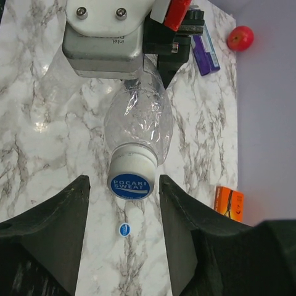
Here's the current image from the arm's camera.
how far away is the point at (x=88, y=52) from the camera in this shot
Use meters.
0.120 m
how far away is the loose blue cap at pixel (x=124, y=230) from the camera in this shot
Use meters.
0.512 m
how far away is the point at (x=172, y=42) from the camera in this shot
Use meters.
0.123 m
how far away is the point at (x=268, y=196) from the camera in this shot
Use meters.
0.698 m
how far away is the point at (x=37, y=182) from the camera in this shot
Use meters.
0.438 m
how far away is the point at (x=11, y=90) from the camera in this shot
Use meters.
0.434 m
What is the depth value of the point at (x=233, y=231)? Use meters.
0.067 m
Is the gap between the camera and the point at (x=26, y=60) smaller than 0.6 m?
yes
